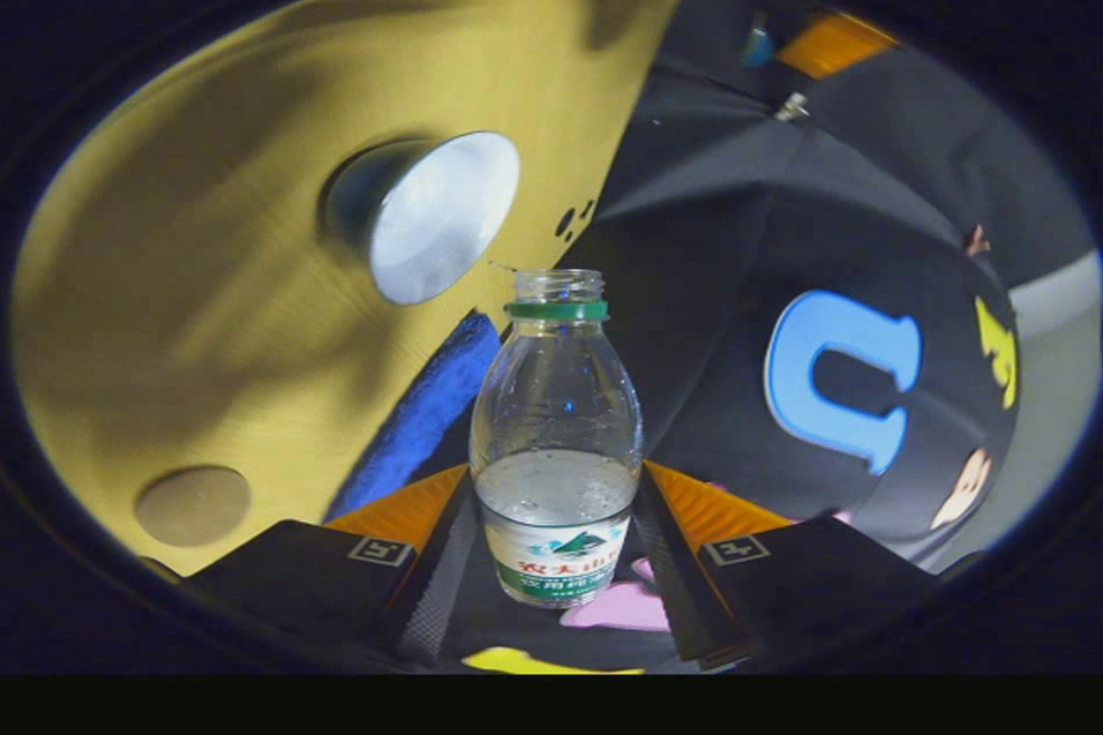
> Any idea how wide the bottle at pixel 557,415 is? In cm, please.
Roughly 5.8 cm
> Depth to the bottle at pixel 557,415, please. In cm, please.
Roughly 11.5 cm
